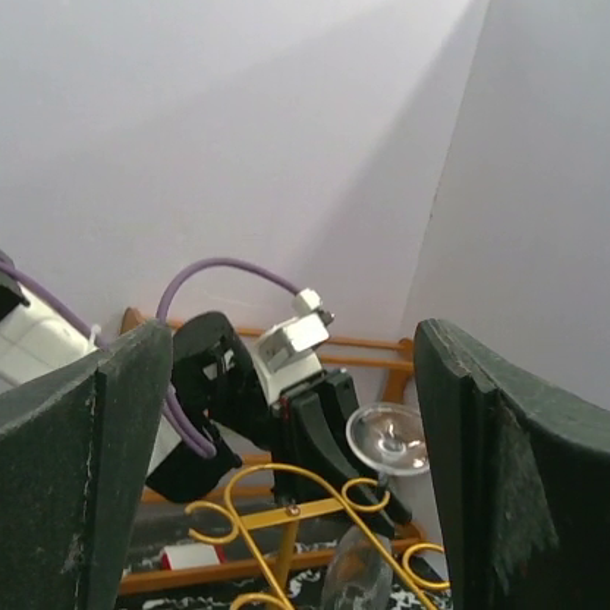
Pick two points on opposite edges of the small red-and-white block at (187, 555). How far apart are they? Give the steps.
Actual size ≈ 7.9 cm
Edge pixels: (160, 559), (221, 552)
Size in pixels = √((221 - 160)² + (559 - 552)²) = 61 px
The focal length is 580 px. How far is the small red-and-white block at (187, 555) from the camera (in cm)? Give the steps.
Depth = focal length × actual size / size in pixels = 580 × 7.9 / 61 = 75.1 cm
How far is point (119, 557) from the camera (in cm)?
10.8
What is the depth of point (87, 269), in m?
0.733
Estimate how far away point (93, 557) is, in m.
0.093
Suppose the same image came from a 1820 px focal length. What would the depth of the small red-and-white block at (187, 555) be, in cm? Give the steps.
Depth = focal length × actual size / size in pixels = 1820 × 7.9 / 61 = 235.7 cm
